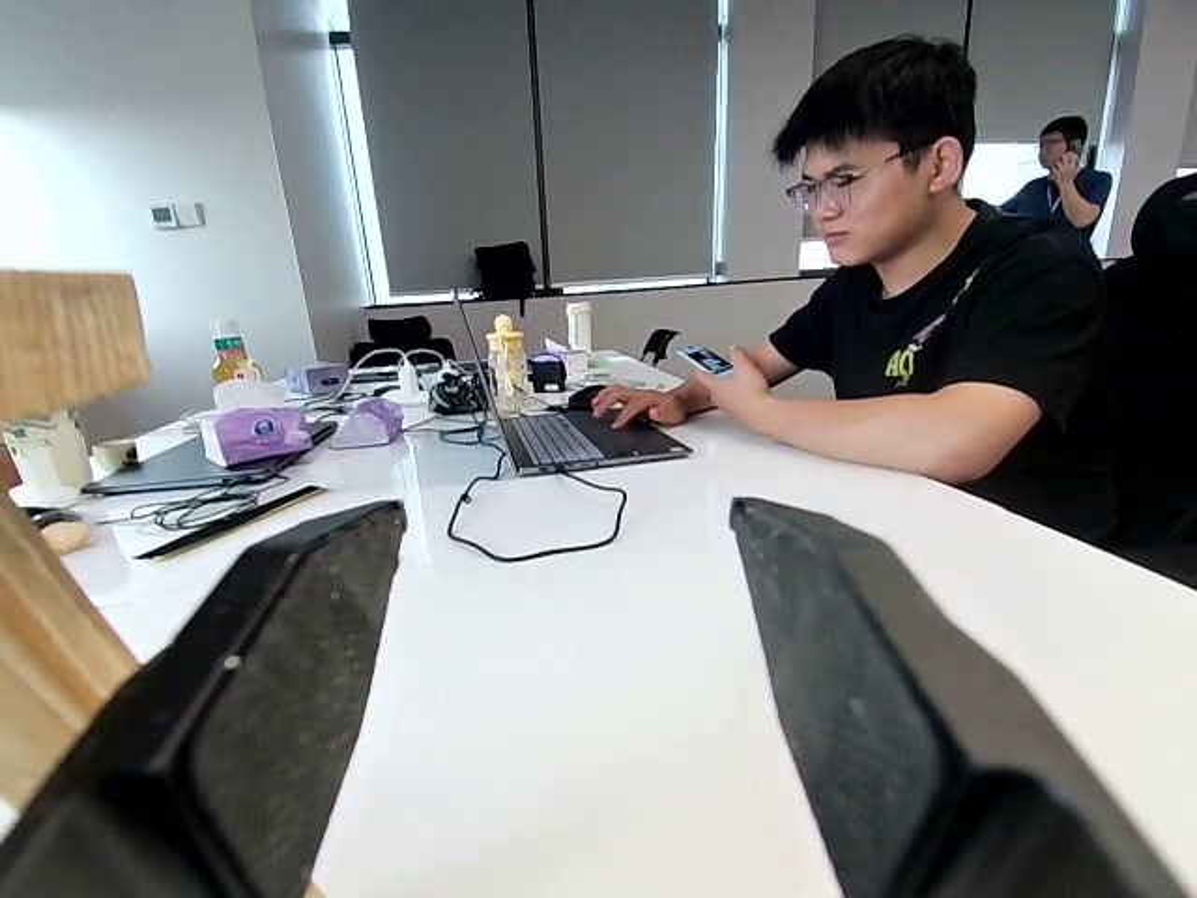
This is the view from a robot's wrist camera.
Would the left-right distance between the bottle near (x=234, y=365) and the laptop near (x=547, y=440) start shrinking if the bottle near (x=234, y=365) rolled toward the right of the picture?
Answer: yes
An instruction says 'move ___ from the laptop to reach the bottle near (x=234, y=365)' in the camera's view. Which word would make it wrong, left or right?
Answer: right
